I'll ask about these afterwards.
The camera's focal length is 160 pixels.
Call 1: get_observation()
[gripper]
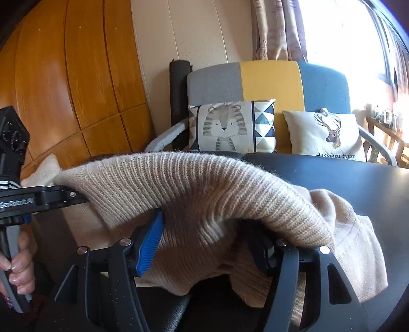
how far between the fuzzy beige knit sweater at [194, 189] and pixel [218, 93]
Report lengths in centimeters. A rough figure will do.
92 cm
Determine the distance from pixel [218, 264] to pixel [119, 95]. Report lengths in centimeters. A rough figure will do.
132 cm
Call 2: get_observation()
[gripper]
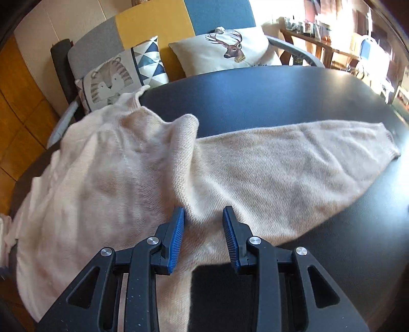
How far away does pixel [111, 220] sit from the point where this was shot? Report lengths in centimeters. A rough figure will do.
15 cm
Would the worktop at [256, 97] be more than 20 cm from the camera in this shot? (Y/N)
Y
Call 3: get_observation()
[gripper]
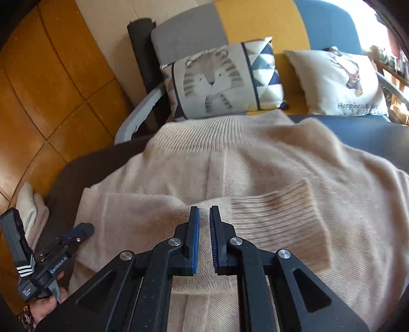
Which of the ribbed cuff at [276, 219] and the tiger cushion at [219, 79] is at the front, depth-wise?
the ribbed cuff
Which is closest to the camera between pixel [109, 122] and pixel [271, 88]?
pixel [271, 88]
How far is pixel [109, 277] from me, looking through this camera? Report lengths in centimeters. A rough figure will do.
5 cm
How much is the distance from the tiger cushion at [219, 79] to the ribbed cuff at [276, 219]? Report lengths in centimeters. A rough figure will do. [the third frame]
57 cm
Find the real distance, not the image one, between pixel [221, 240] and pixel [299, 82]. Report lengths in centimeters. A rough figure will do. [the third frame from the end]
97 cm
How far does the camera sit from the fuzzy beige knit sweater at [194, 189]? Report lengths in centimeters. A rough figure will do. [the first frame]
10 cm
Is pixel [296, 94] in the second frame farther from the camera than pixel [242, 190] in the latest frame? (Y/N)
Y
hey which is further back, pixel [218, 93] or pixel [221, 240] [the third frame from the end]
pixel [218, 93]
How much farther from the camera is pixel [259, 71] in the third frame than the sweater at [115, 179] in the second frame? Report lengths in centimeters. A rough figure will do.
29 cm
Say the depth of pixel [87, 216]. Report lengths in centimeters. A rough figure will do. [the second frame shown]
16 cm
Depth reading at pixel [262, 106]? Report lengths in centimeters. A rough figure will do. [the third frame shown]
55 cm
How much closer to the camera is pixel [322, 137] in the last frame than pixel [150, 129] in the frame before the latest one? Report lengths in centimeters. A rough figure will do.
8 cm
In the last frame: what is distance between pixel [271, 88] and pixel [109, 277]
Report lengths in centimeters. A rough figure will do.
65 cm
